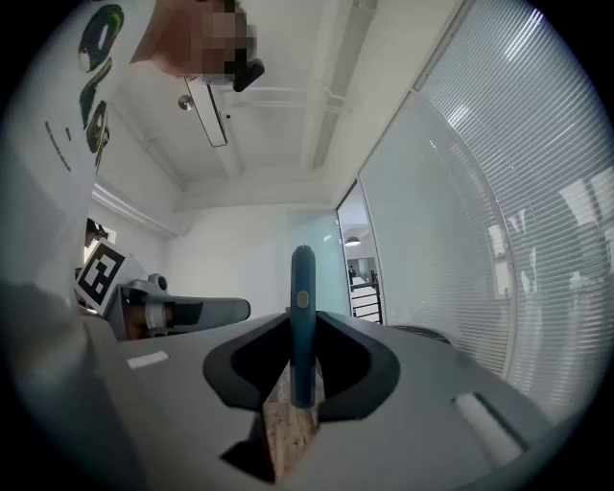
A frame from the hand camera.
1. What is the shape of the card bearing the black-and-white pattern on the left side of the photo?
Roughly square
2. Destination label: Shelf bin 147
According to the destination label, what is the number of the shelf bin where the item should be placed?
The item should be placed in shelf bin 147.
3. The slim blue utility knife at [301, 315] is how far from the camera?
0.08m
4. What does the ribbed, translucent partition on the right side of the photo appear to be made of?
The partition appears to be made of glass.
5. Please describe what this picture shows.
The picture shows a wide-angle view of a gripper with black jaws holding a slim blue object in a white room, with a translucent partition on the right and a partly visible person at the upper left.
